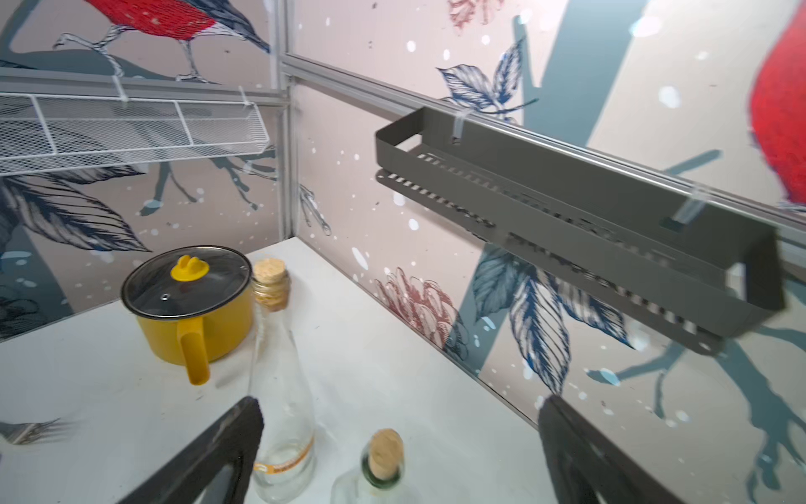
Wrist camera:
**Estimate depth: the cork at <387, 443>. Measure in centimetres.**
Around 18.2 centimetres.

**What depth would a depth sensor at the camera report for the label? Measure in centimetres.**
Around 29.9 centimetres.

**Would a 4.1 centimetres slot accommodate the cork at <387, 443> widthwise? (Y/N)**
Y.

